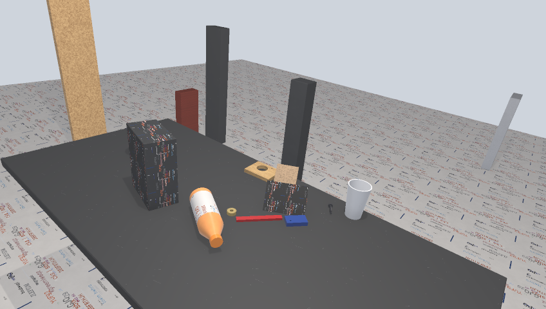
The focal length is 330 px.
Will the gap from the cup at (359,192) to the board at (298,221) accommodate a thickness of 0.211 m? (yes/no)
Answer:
No.
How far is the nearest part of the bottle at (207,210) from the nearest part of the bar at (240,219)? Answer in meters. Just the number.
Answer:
0.050
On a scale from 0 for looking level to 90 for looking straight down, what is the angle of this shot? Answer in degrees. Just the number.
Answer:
26
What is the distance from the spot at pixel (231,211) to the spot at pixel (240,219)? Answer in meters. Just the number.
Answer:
0.048
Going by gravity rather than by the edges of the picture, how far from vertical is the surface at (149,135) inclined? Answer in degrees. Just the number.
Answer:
90
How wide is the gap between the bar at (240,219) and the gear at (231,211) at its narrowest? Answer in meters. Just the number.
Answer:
0.014
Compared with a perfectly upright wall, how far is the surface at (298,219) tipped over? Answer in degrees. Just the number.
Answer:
89
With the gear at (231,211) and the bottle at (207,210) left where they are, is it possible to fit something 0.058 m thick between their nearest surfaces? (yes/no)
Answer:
No.
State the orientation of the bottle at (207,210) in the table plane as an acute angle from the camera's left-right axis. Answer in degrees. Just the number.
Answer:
68
